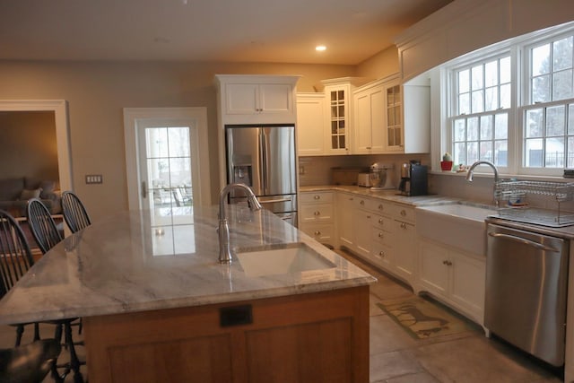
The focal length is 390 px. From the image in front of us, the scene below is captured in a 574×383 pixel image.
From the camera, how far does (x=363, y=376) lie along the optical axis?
1.38 metres

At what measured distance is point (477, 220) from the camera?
271 cm

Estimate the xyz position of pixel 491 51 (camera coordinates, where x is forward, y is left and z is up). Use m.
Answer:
(3.26, -1.72, 1.18)

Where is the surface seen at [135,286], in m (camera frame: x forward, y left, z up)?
(1.35, 0.53, -0.33)

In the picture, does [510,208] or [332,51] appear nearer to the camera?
[510,208]

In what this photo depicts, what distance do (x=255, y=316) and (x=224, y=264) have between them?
353mm

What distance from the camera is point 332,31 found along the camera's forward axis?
4152 mm

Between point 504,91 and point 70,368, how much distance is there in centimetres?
369

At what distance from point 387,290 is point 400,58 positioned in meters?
2.37

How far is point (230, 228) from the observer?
240 cm

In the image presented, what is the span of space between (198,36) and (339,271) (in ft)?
11.6

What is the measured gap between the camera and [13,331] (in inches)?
118

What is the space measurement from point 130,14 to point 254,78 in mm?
1626

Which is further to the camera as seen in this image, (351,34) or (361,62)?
(361,62)

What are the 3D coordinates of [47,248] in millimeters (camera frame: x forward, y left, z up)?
(2451, 1516, -358)

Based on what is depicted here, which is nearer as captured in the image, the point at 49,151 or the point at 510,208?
the point at 510,208

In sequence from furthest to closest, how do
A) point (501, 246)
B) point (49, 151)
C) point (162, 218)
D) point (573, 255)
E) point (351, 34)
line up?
point (49, 151) > point (351, 34) > point (162, 218) > point (501, 246) > point (573, 255)

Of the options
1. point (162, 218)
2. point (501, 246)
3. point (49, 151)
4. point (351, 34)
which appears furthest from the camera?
point (49, 151)

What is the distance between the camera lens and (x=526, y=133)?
121 inches

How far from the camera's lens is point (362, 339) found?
1.38 meters

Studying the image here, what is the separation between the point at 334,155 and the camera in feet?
18.5

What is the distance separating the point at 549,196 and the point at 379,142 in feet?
6.93

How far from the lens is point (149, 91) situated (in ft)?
16.9
